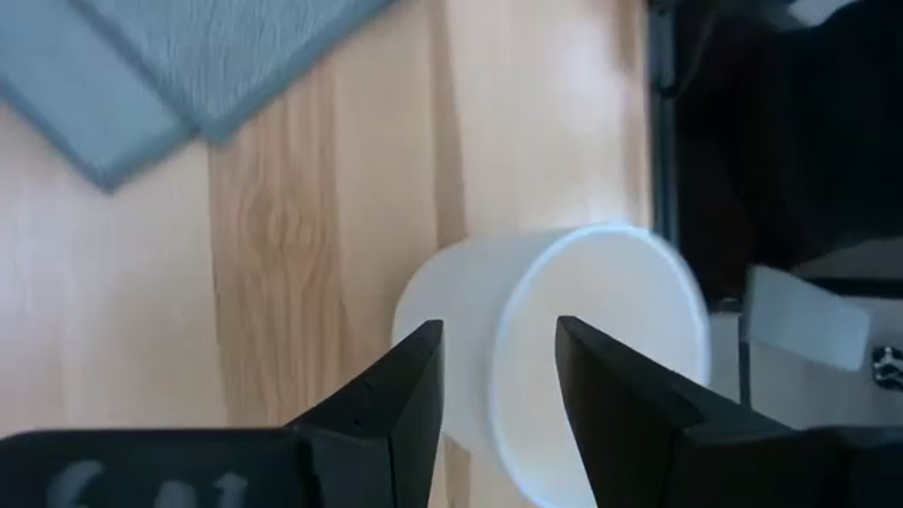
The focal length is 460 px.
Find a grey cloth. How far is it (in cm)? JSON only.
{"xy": [71, 85], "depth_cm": 13.9}
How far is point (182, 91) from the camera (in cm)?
15.4
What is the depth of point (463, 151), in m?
0.217
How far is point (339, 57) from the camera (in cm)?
18.9
